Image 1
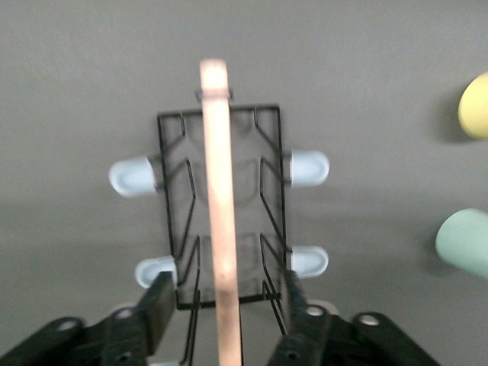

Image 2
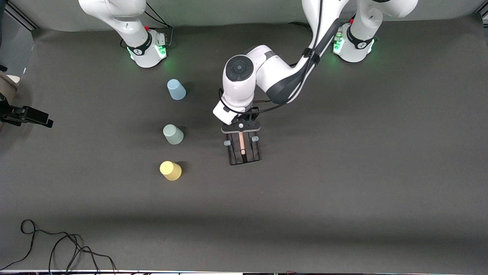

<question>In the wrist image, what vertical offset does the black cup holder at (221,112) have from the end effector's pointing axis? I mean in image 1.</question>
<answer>4.1 inches up.</answer>
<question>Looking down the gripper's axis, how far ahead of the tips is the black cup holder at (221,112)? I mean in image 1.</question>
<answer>0.7 inches.</answer>
